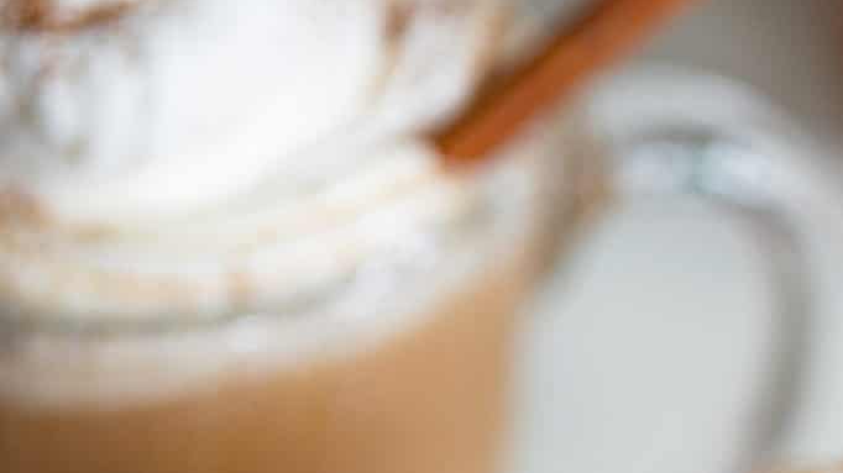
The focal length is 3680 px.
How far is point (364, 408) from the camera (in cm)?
43.5
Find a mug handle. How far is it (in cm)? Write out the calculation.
Position in the image: (723, 177)
Edge pixels: (639, 71), (807, 387)
Size in pixels = sqrt((807 - 639)**2 + (387 - 71)**2) = 358 px
Real size ~ 4.6 cm
Distance from the camera = focal length * real size / size in pixels = 3680 * 4.6 / 358 = 47.3 cm
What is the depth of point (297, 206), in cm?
42.0
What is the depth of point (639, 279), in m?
0.567
